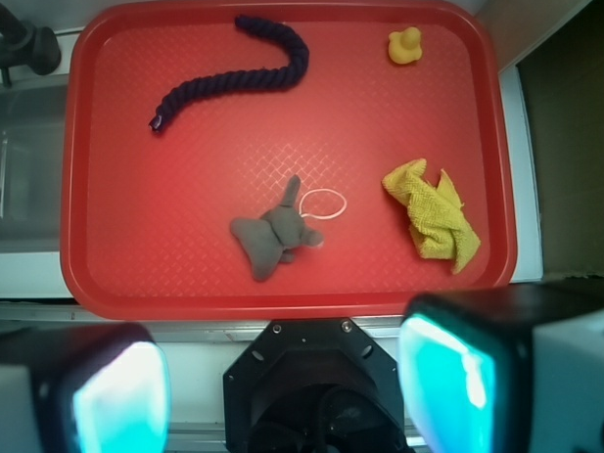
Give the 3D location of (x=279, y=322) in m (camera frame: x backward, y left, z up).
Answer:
(-0.265, 0.018, -0.079)

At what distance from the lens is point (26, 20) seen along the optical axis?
0.900 feet

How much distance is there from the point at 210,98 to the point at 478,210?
0.879 feet

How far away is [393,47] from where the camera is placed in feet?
0.974

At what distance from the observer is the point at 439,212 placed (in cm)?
27.3

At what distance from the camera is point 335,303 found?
27.3 cm

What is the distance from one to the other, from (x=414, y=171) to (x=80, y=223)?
29.5 cm

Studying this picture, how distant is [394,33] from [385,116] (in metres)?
0.079

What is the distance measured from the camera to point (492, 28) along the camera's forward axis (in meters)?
0.300

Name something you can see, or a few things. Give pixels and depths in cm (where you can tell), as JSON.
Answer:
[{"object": "tray", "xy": [281, 300], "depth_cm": 27.4}, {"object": "grey plush", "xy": [275, 239], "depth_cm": 26.6}, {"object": "duck", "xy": [405, 45], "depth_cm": 29.2}, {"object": "dark blue rope", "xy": [233, 80]}, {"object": "mustard-yellow cloth", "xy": [433, 212], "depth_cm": 27.3}]

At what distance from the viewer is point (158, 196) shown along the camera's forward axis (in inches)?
10.99

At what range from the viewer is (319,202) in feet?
0.950

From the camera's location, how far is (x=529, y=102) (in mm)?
314

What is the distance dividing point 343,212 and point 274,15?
0.199 meters

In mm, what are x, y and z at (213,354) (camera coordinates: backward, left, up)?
(-273, 76, -111)
